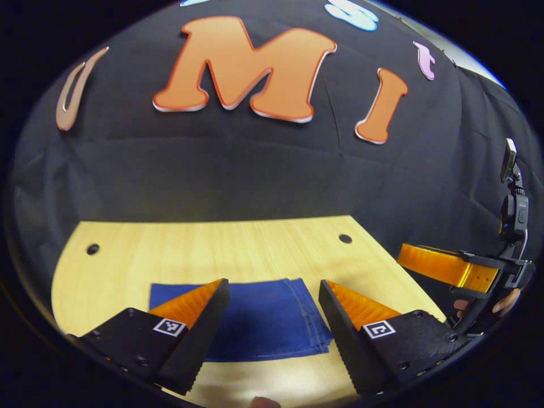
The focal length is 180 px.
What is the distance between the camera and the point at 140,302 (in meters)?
0.277

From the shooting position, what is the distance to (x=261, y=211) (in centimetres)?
56.2

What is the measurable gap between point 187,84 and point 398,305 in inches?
35.11

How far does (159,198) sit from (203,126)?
0.278 metres

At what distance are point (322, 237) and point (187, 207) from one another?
0.453 meters

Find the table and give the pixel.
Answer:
[254, 391]

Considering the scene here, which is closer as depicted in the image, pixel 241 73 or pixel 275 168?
pixel 241 73

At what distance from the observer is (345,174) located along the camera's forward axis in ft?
1.846

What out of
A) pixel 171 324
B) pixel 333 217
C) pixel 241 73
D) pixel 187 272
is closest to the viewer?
pixel 171 324

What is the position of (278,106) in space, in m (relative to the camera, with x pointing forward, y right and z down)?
(0.354, 0.013, -0.249)

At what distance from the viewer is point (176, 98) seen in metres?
0.286

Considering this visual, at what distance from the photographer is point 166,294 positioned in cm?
31.6

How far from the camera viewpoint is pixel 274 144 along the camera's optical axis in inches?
16.55

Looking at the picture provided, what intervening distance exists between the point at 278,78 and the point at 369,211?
70.9 centimetres

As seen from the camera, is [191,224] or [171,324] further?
[191,224]

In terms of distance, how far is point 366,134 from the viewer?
18.01 inches

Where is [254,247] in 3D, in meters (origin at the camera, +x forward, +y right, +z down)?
(0.501, -0.051, 0.142)

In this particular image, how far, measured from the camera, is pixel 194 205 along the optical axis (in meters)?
0.503
